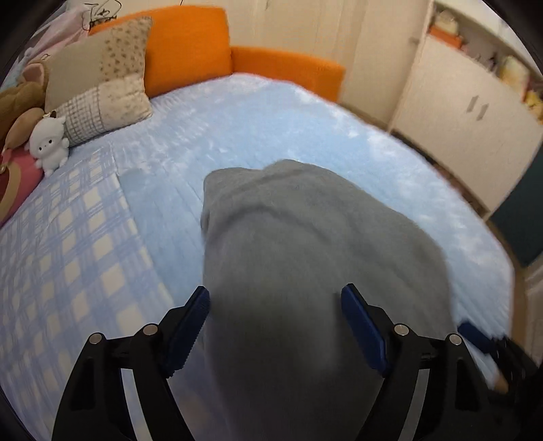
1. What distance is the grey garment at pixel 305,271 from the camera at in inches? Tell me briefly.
The grey garment at pixel 305,271 sits about 4.9 inches away.
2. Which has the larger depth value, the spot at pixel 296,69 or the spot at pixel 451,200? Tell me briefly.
The spot at pixel 296,69 is further away.
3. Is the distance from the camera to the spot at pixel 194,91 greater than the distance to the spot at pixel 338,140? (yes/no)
Yes.
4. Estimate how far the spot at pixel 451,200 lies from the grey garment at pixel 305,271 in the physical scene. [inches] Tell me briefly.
The distance is about 14.7 inches.
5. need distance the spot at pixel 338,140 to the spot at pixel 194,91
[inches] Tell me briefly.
I get 21.1 inches.
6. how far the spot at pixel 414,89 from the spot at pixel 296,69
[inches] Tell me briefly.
41.4 inches
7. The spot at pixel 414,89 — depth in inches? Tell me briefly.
Close to 34.7 inches.
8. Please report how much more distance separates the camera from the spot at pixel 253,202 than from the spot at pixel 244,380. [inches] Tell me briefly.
My estimate is 2.3 inches.
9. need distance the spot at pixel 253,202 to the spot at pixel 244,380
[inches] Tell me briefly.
~4.7 inches
